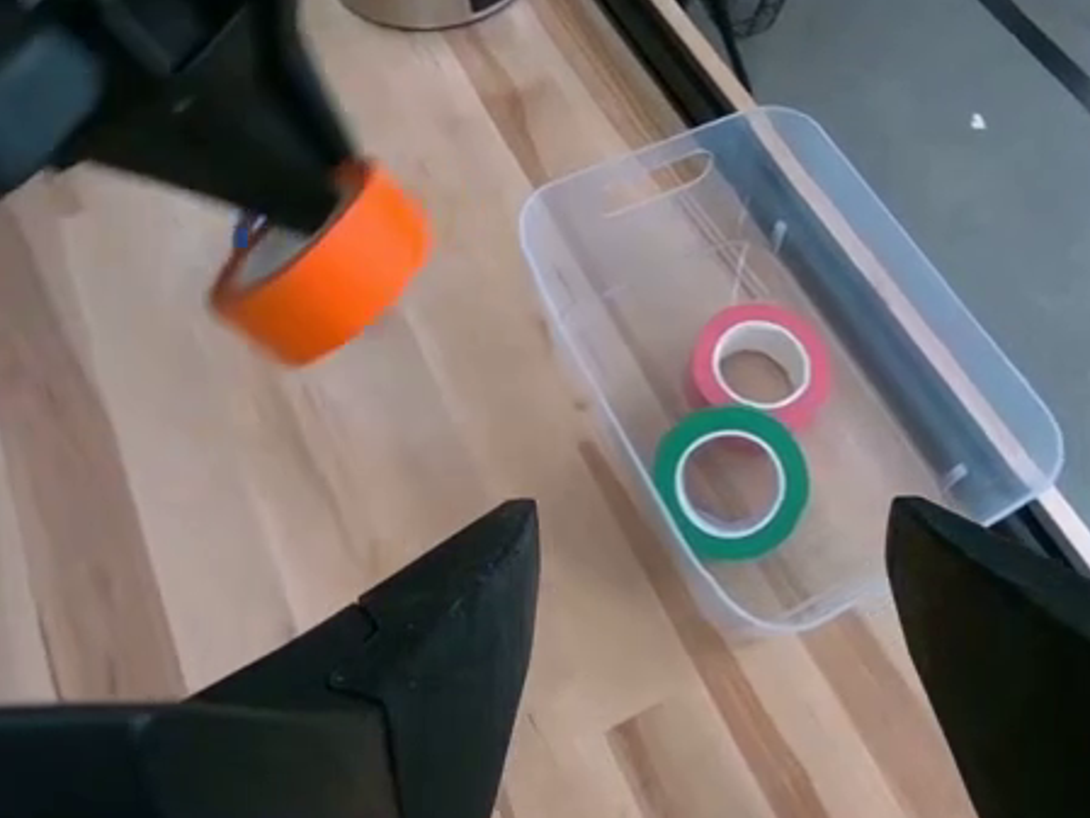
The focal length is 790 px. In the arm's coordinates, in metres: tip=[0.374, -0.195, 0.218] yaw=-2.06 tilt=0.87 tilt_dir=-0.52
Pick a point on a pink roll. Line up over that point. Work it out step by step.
Pink roll: pixel (758, 328)
Going straight down, the gripper lands at: (661, 725)
Error right in the picture ≈ 0.043 m
Error up in the picture ≈ 0.161 m
Picture right, in the arm's axes = (cos(yaw), sin(yaw)) = (cos(-2.06), sin(-2.06)) = (-0.470, -0.883)
Picture up, in the arm's axes = (-sin(yaw), cos(yaw)) = (0.883, -0.470)
Move = error right × picture right + error up × picture up = 0.043 × (-0.470, -0.883) + 0.161 × (0.883, -0.470) = (0.122, -0.114) m
Target = tip + move = (0.374, -0.195) + (0.122, -0.114) = (0.496, -0.309) m
Distance to move = √(0.122² + (-0.114)²) = 0.167 m
Lined up already (within 0.02 m)? 0.167 ≥ 0.02, so no
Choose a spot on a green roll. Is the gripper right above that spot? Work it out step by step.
Green roll: pixel (719, 540)
Going straight down, the gripper lands at: (661, 725)
Error right in the picture ≈ 0.022 m
Error up in the picture ≈ 0.064 m
Picture right, in the arm's axes = (cos(yaw), sin(yaw)) = (cos(-2.06), sin(-2.06)) = (-0.470, -0.883)
Picture up, in the arm's axes = (-sin(yaw), cos(yaw)) = (0.883, -0.470)
Move = error right × picture right + error up × picture up = 0.022 × (-0.470, -0.883) + 0.064 × (0.883, -0.470) = (0.046, -0.050) m
Target = tip + move = (0.374, -0.195) + (0.046, -0.050) = (0.420, -0.245) m
Distance to move = √(0.046² + (-0.050)²) = 0.068 m
Lined up (within 0.02 m)? 0.068 ≥ 0.02, so no
